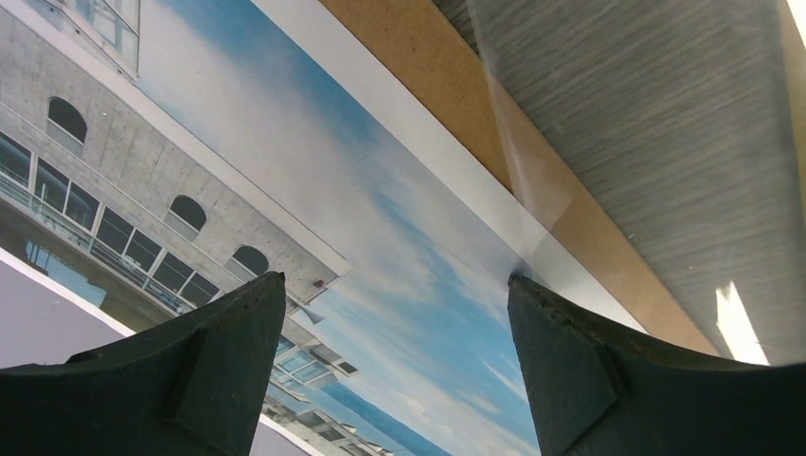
How far is it, along the gripper's heading, from the fingertips to the brown board at x=438, y=85?
around 23 mm
Gripper aimed at the brown board at x=438, y=85, within 27 mm? Return a boolean.
false
